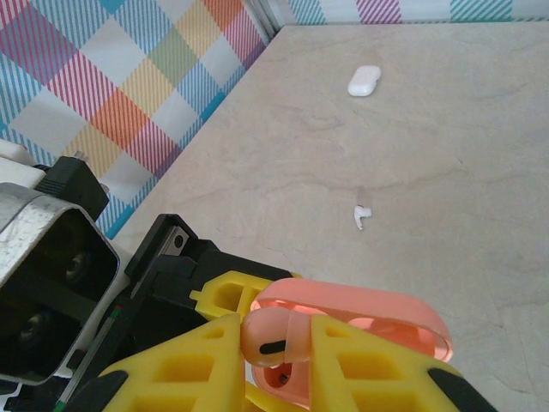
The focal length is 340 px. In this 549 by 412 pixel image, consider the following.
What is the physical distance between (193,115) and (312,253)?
0.49 metres

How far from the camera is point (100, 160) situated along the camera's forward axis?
66.8 centimetres

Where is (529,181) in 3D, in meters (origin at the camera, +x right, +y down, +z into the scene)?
(0.288, -0.029, 0.371)

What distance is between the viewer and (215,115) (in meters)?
0.74

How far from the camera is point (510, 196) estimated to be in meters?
0.37

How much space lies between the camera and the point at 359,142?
512 millimetres

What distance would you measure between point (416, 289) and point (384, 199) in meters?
0.12

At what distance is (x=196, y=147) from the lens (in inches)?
27.95

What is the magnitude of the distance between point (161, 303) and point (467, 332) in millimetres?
317

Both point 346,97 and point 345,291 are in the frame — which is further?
point 346,97

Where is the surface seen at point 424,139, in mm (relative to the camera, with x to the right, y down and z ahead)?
(212, -93, 461)

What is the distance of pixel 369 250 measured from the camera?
16.47 inches

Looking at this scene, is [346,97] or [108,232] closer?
[346,97]

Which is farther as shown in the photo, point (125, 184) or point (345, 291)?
point (125, 184)

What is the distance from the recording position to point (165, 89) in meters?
0.72

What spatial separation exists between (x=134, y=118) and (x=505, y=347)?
0.70 m

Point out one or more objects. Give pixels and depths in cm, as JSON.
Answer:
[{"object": "pink earbud", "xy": [274, 332], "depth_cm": 8.5}]

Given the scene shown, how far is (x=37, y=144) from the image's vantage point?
584 millimetres
